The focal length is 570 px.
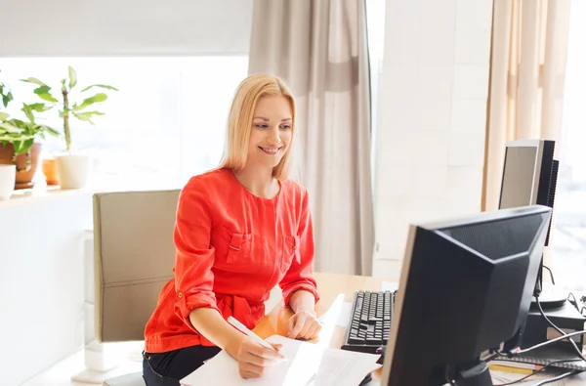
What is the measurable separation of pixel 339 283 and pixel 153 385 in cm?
66

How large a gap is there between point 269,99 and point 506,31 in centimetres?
142

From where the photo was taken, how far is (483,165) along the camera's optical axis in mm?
2457

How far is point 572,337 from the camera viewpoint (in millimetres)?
1178

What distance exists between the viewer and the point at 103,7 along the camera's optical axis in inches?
116

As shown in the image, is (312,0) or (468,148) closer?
(468,148)

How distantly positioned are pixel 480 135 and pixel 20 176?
1929 mm

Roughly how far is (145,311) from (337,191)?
1258 mm

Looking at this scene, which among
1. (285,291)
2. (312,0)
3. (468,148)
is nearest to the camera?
(285,291)

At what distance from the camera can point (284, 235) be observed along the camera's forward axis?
149 centimetres

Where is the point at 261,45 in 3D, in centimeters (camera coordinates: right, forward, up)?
(-15, 271, 70)

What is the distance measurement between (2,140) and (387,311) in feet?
5.57

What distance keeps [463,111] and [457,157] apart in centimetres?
18

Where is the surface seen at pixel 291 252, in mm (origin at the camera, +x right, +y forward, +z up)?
(-4, 1511, -157)

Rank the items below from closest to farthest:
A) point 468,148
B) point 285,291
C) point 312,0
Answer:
point 285,291
point 468,148
point 312,0

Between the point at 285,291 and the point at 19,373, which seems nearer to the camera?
the point at 285,291

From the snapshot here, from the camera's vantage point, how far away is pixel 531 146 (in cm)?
124

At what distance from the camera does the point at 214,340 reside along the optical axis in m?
1.17

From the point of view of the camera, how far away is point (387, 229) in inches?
92.7

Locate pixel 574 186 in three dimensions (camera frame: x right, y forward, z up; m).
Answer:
(1.27, 2.57, 0.03)

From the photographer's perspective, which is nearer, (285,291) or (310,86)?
(285,291)

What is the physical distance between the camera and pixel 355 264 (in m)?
2.71

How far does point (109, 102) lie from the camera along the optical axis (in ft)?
10.1
